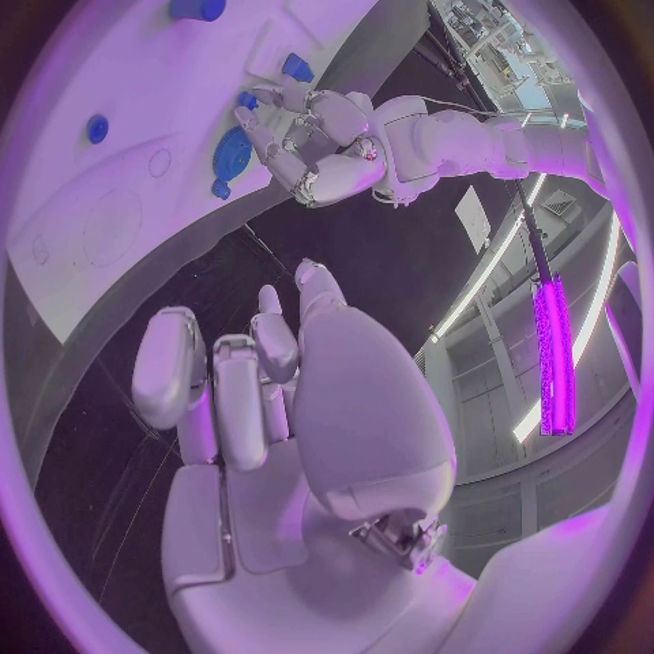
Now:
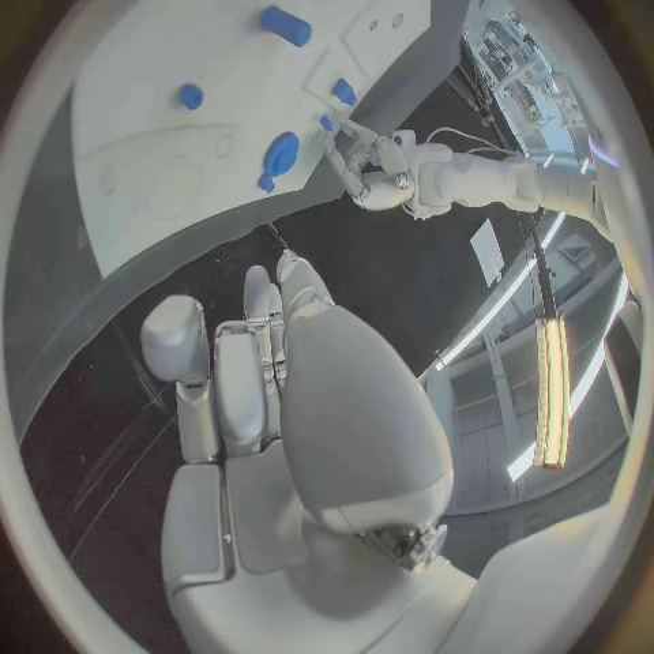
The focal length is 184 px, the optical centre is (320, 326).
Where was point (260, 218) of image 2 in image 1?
[225, 227]
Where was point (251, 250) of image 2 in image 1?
[230, 257]
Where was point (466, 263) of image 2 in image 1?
[452, 233]
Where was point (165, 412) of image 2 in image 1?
[163, 442]
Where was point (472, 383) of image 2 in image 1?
[468, 350]
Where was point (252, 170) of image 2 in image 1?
[201, 179]
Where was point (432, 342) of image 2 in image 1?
[425, 318]
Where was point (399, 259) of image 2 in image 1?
[383, 239]
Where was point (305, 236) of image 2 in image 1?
[284, 232]
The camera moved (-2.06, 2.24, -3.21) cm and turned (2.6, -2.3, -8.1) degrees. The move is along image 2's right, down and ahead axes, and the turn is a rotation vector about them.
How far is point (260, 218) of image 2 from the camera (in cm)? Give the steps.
In image 1: (225, 227)
Lens distortion: too large to triangulate
Depth by eye: about 34.6 cm
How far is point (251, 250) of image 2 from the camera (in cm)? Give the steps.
In image 1: (230, 257)
Lens distortion: too large to triangulate
Depth by eye: about 86.7 cm
